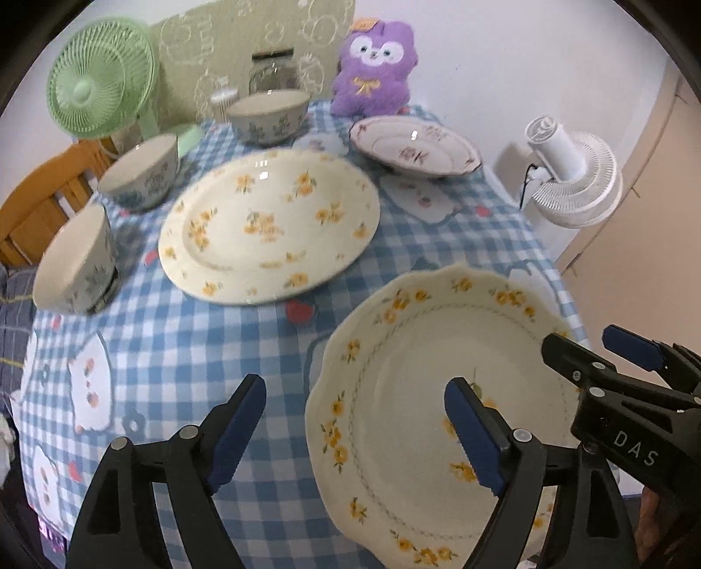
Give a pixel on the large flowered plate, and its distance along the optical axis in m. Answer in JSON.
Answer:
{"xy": [267, 228], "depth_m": 0.239}

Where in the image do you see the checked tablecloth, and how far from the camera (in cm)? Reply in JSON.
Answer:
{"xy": [175, 350], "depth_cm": 18.0}

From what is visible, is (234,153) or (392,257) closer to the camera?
(392,257)

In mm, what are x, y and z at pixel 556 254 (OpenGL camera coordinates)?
(1009, 252, -1043)

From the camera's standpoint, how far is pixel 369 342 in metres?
0.168

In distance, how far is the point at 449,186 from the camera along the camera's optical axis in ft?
0.981

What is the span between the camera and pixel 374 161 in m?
0.315

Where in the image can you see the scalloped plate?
(438, 394)

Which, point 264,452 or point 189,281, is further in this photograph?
point 189,281

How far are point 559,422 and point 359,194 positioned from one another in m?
0.257

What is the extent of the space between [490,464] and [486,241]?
239 mm

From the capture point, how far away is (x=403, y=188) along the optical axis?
0.288 meters

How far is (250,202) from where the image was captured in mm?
254

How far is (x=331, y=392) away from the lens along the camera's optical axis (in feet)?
0.468

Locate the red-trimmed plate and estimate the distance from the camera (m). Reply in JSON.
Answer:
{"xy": [416, 147], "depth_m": 0.335}

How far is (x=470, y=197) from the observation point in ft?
0.956

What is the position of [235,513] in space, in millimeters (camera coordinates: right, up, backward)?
(-79, -138, -127)

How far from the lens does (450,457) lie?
0.147m

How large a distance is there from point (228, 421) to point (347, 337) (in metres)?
0.092

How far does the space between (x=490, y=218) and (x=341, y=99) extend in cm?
32.3

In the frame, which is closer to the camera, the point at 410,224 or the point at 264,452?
the point at 264,452
